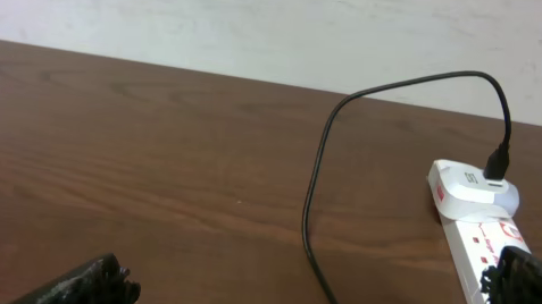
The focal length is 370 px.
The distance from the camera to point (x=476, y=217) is 31.7 centimeters.
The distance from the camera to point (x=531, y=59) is 52.5 centimeters.
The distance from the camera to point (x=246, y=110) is 52.1 centimeters.
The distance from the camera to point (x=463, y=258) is 29.9 centimeters.
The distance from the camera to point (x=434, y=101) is 58.8 centimeters.
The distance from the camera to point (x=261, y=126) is 48.6 centimeters.
